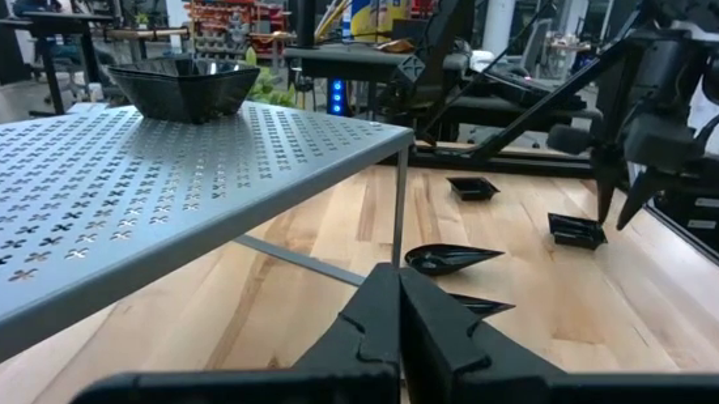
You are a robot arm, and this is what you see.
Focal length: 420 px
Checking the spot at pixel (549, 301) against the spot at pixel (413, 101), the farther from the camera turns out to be the spot at pixel (413, 101).
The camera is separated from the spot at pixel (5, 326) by 11.8 cm.
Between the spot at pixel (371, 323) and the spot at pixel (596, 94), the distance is 84.2 cm.
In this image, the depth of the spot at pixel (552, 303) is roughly 39.6 cm.
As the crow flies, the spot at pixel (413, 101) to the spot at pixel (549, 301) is 39.3 cm.
